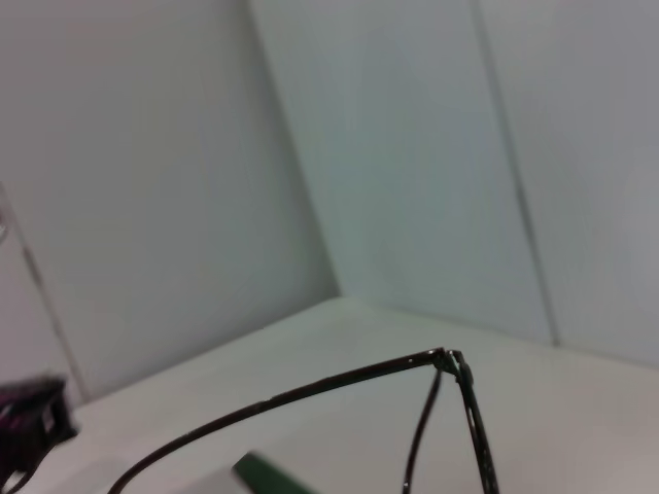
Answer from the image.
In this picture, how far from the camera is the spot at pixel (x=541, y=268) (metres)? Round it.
0.57 m.
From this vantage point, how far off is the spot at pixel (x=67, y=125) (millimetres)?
765 mm.
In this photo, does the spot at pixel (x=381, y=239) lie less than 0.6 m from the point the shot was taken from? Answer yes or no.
No.
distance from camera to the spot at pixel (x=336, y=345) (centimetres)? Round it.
80 cm.
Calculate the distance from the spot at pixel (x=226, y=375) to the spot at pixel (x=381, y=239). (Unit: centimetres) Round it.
26 cm.
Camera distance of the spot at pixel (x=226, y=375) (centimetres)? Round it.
80 cm.
